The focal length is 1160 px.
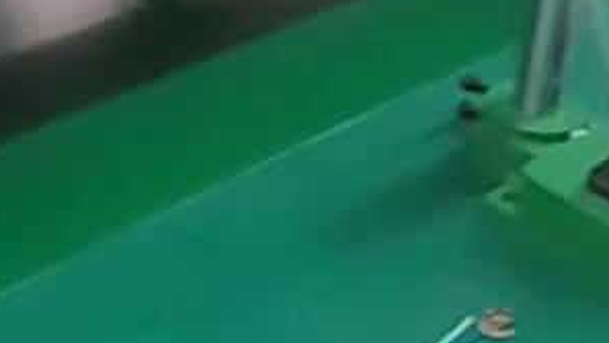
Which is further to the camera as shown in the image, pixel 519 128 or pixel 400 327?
pixel 519 128

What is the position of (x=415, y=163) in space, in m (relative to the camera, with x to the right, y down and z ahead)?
(0.070, -0.005, 0.731)

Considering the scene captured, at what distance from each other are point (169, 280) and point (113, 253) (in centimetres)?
3.8

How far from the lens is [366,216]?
69.0 centimetres

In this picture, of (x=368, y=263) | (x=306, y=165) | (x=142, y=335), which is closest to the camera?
(x=142, y=335)

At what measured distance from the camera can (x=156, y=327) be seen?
1.966ft

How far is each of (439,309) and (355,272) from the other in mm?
53

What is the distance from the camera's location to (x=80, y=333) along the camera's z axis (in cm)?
58.3

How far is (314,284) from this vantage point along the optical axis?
2.088 ft

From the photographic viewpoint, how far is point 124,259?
2.100 feet

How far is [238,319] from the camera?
1.990 feet

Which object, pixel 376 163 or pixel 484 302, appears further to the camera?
pixel 376 163

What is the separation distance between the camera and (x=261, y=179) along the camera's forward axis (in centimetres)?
71.6

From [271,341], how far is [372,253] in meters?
0.095

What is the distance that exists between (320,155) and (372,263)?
11.0 cm

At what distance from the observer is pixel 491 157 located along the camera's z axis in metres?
0.708

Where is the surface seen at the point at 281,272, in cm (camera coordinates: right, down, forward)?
(-1.2, 5.6, 64.2)

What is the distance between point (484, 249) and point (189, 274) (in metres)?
0.170

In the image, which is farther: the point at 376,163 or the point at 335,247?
the point at 376,163

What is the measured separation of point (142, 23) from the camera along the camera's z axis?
1.754 metres

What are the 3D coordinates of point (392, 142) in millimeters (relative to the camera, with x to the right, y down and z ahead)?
(57, -19, 748)

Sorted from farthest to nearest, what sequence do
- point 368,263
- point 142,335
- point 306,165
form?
1. point 306,165
2. point 368,263
3. point 142,335

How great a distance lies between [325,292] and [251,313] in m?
0.044
